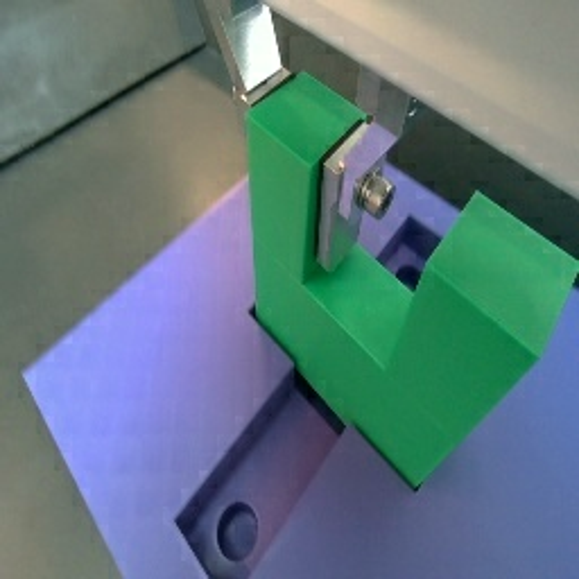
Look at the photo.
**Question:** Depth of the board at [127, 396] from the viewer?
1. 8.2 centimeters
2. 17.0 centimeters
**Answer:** 2

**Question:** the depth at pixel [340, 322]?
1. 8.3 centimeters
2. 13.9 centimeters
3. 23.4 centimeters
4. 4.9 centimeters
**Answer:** 2

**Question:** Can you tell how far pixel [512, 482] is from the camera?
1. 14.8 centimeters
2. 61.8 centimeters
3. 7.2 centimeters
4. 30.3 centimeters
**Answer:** 1

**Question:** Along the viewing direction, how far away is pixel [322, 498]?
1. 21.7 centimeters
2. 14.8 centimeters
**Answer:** 2

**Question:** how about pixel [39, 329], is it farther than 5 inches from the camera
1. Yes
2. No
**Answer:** 1

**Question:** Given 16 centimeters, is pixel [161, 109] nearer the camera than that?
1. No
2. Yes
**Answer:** 1

